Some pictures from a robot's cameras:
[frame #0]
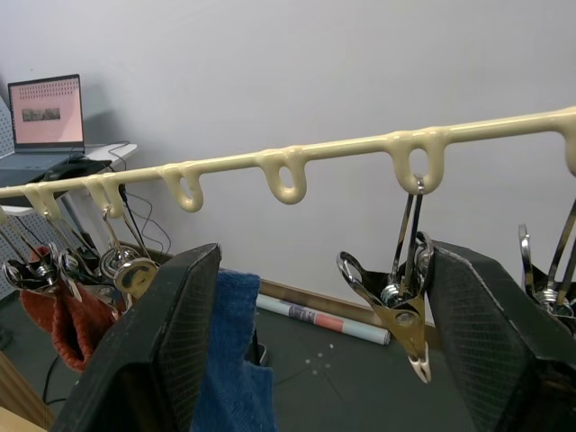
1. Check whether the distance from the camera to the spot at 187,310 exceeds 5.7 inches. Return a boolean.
false
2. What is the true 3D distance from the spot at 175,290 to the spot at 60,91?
Roughly 49.2 inches.
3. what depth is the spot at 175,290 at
Roughly 2.9 inches from the viewpoint.
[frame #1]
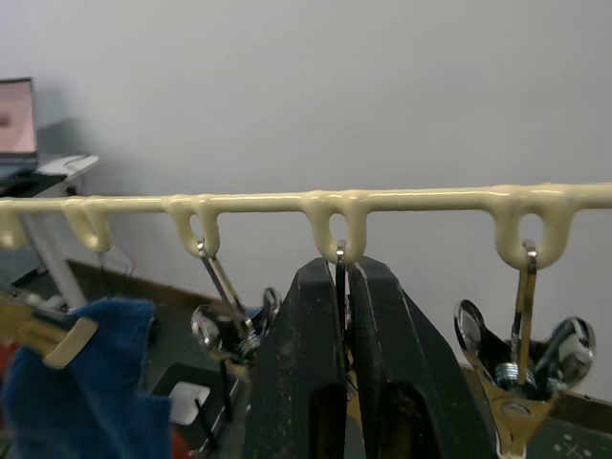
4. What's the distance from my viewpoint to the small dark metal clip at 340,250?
I'd estimate 3.7 inches.
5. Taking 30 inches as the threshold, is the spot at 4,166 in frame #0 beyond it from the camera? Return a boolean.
true
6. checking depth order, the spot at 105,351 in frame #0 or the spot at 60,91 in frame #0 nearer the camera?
That would be the spot at 105,351 in frame #0.
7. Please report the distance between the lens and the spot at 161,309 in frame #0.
That's 2.7 inches.
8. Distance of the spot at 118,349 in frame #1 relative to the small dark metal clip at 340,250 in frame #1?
My estimate is 6.3 inches.
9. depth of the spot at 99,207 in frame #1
4.7 inches, roughly.
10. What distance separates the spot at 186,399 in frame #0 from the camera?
Maybe 2.7 inches.
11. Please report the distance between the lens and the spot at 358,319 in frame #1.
3.0 inches or so.
